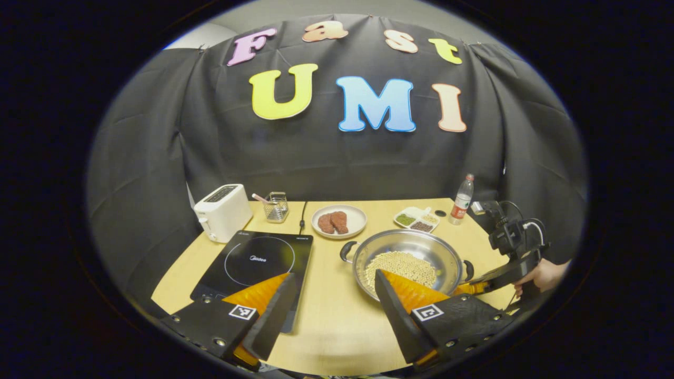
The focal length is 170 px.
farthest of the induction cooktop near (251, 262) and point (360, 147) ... point (360, 147)
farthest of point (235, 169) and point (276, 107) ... point (235, 169)
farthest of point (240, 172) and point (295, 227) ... point (240, 172)
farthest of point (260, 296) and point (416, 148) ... point (416, 148)
